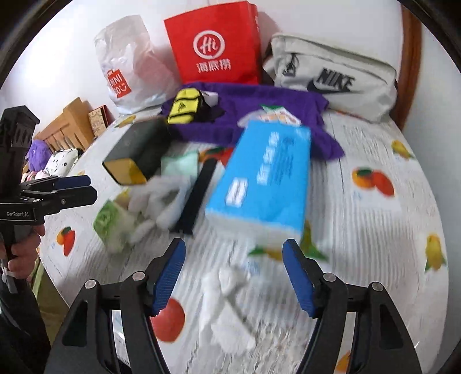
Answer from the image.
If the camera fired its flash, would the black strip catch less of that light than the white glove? yes
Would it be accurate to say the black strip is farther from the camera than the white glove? yes
